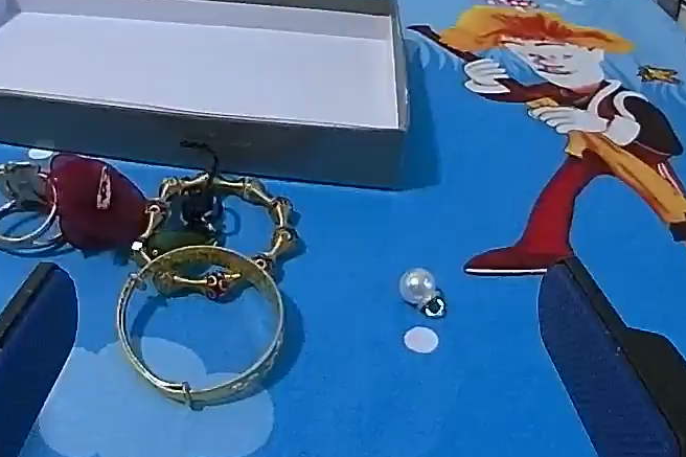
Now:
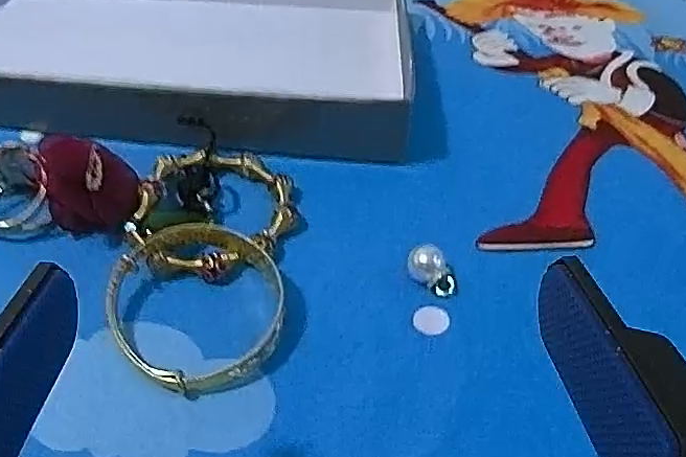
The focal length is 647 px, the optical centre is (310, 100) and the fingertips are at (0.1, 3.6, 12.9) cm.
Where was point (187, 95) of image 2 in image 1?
[191, 119]
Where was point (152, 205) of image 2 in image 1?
[158, 225]
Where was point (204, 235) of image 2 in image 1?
[208, 255]
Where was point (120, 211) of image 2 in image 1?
[128, 230]
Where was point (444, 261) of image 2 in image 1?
[434, 284]
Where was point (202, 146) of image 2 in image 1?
[205, 169]
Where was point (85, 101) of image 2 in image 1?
[91, 121]
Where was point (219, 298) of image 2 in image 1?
[222, 315]
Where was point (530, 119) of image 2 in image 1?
[519, 147]
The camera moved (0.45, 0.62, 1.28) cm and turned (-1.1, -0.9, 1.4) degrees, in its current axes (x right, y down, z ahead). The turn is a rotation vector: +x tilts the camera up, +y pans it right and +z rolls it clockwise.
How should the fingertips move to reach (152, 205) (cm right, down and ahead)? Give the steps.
In image 1: (158, 225)
Lens distortion: small
Corrected for the turn = (158, 225) rotated by (1.1, 0.9, -1.4) degrees = (172, 215)
Shift in x = 172 - 152 = 20 px
Pixels from centre = 172 - 310 = -138 px
Depth = (focal length * move right - pixels from centre * move ahead) / shift = (647 * 0.45 - (-138) * 1.28) / 20 = (291.15 - (-176.64)) / 20 = 467.79 / 20 = 23.4 cm
Right of the camera: about -5.9 cm
Down from the camera: about 3.9 cm
Offset = (right, down, depth) - fingertips = (-5.9, 3.9, 23.4) - (0.1, 3.6, 12.9) = (-6.0, 0.3, 10.5) cm
Would the fingertips close on that exact spot? no
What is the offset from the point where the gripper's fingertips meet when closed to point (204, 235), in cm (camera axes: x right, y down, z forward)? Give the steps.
In image 1: (208, 255)
Lens distortion: small
Corrected for the turn = (208, 255) rotated by (1.1, 0.9, -1.4) degrees = (222, 244)
Shift in x = 222 - 204 = 18 px
Pixels from centre = 222 - 310 = -88 px
Depth = (focal length * move right - pixels from centre * move ahead) / shift = (647 * 0.45 - (-88) * 1.28) / 18 = (291.15 - (-112.64)) / 18 = 403.79 / 18 = 22.4 cm
Right of the camera: about -3.8 cm
Down from the camera: about 4.8 cm
Offset = (right, down, depth) - fingertips = (-3.8, 4.8, 22.4) - (0.1, 3.6, 12.9) = (-3.9, 1.2, 9.5) cm
Would the fingertips close on that exact spot? no
